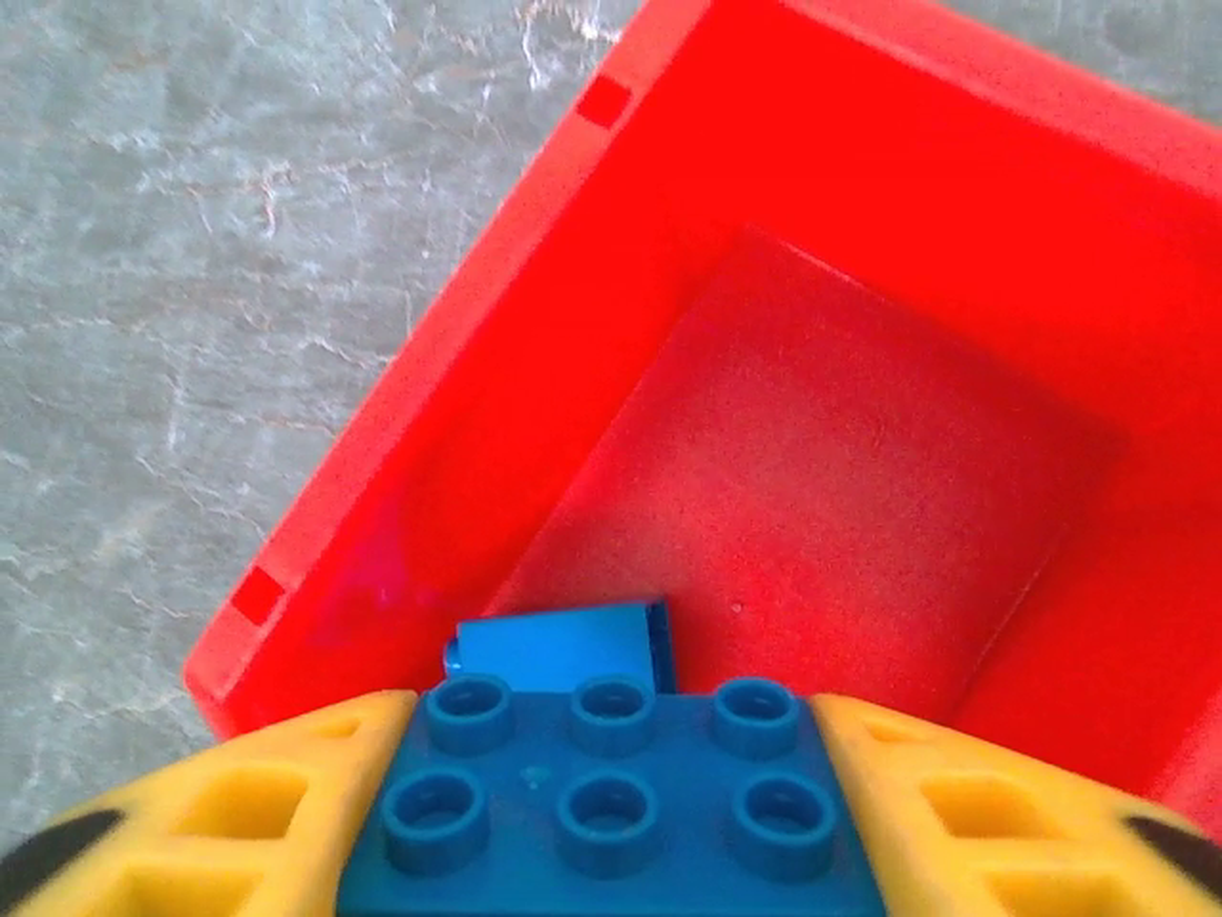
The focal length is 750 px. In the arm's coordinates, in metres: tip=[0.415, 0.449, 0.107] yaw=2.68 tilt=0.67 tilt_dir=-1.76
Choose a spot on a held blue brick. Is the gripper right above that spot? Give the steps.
Held blue brick: at (608, 774)
Where the gripper would land: (622, 733)
Offset right in the image ≈ 0.004 m
Offset up in the image ≈ 0.000 m
Image right, in the arm's axes = (cos(yaw), sin(yaw)) = (cos(2.68), sin(2.68)) = (-0.895, 0.445)
Image up, in the arm's axes = (-sin(yaw), cos(yaw)) = (-0.445, -0.895)
Move = offset right × image right + offset up × image up = 0.004 × (-0.895, 0.445) + 0.000 × (-0.445, -0.895) = (-0.004, 0.002) m
Goal = tip + move = (0.415, 0.449) + (-0.004, 0.002) = (0.411, 0.451) m
Length of the move = √((-0.004)² + 0.002²) = 0.004 m
Lined up (within 0.02 m)? 0.004 < 0.02, so yes
